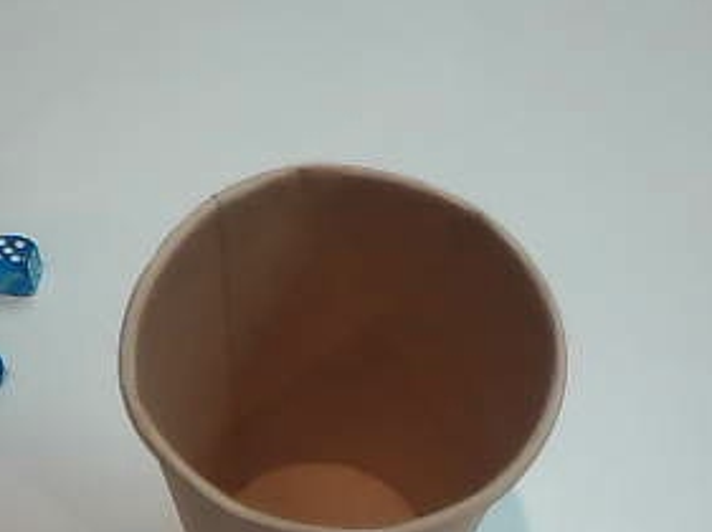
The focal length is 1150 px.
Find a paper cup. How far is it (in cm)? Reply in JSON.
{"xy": [338, 437], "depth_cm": 27.5}
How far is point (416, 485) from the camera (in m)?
0.271
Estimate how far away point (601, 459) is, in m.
0.294
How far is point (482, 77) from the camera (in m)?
0.372
